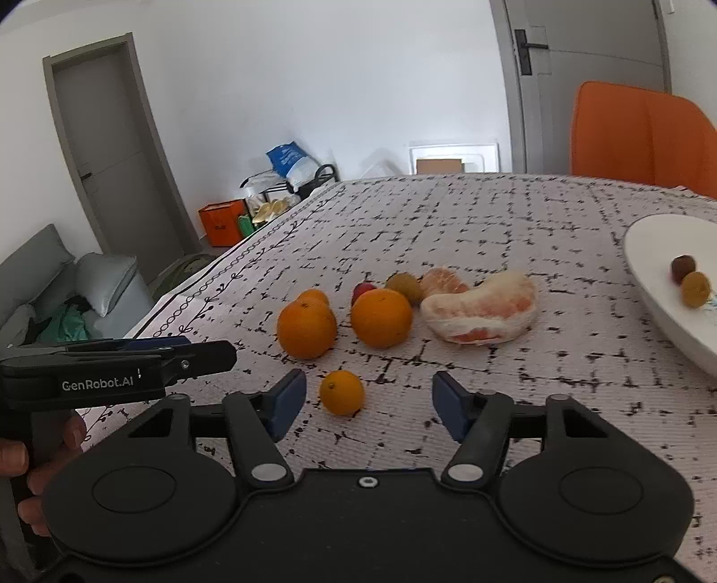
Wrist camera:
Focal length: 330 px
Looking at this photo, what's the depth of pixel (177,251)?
Somewhere near 2.40 m.
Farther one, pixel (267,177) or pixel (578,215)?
It's pixel (267,177).
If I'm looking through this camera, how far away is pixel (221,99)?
Depth: 1.84 m.
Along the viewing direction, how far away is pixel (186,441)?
0.06 m or so.
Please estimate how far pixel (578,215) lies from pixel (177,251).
Roughly 2.76 m in a straight line.
